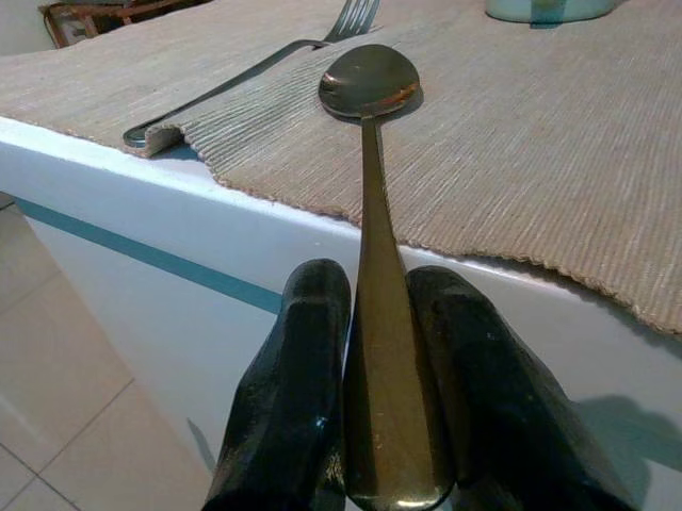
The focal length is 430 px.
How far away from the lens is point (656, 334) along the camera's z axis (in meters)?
0.084

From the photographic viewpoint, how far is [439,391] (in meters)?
0.078

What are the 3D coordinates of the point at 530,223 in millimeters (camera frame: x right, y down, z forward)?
(46, -7, 106)

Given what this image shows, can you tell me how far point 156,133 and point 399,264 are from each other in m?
0.101

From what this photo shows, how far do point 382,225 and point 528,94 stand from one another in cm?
10.2

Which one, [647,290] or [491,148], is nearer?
[647,290]

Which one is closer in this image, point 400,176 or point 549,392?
point 549,392

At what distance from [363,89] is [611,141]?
86 millimetres

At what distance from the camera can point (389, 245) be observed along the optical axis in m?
0.109

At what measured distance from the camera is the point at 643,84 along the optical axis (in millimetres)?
168

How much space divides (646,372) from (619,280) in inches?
0.76

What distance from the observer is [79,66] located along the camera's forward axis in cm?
28.1

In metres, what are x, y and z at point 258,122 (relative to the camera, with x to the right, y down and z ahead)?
(-0.031, -0.048, 0.161)

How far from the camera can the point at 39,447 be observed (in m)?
0.936

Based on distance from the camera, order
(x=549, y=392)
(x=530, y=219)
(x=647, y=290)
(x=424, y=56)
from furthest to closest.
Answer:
1. (x=424, y=56)
2. (x=530, y=219)
3. (x=647, y=290)
4. (x=549, y=392)

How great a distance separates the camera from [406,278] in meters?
0.106

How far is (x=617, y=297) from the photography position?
3.35 inches
